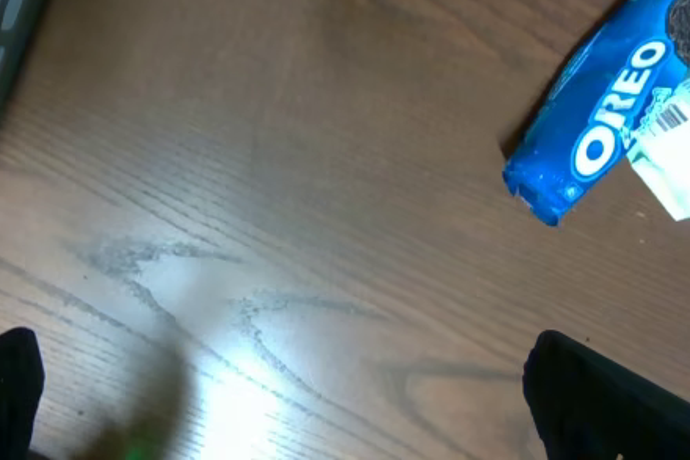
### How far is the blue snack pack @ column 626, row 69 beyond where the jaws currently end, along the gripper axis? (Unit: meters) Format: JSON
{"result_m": 0.222}

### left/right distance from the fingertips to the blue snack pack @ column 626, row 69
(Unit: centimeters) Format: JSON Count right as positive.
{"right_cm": 20.2}

